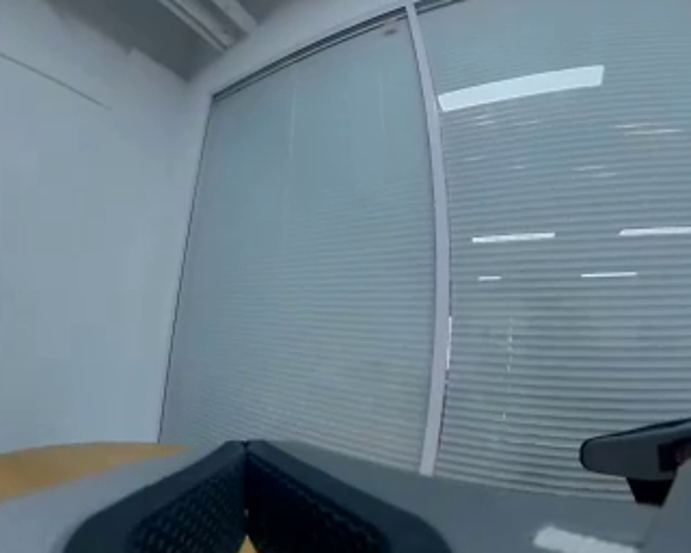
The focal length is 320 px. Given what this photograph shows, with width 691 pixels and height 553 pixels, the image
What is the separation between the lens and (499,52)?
3.260 ft

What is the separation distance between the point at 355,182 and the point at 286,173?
31.0cm

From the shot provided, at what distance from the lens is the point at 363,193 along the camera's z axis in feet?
3.577

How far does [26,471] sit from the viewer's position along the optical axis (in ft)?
1.215

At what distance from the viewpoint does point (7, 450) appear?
727 mm

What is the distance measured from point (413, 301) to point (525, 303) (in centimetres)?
28.9

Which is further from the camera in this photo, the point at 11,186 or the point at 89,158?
the point at 89,158

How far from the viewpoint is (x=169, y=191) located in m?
1.539

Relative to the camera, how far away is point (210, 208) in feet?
4.586

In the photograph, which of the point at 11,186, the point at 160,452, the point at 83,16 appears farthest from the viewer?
the point at 83,16

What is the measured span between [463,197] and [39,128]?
1.708 meters

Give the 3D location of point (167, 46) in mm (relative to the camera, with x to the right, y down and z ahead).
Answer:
(-1062, -1562, 1674)

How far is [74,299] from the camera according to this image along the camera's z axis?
3.519 feet

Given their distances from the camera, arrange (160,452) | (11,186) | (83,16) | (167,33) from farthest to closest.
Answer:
(167,33) > (83,16) > (11,186) > (160,452)

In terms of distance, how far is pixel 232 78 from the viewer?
1562mm

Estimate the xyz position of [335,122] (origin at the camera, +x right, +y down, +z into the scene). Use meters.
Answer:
(-0.016, -0.592, 1.213)

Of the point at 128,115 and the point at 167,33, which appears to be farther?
the point at 167,33

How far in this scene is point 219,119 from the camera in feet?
5.088

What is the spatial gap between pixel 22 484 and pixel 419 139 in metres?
1.355

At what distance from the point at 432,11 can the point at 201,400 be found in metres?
1.804

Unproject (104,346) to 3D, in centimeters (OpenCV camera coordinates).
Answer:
(-105.8, 32.3, 116.9)

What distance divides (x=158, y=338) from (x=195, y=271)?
1.177 feet

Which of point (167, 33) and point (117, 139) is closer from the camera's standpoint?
point (117, 139)
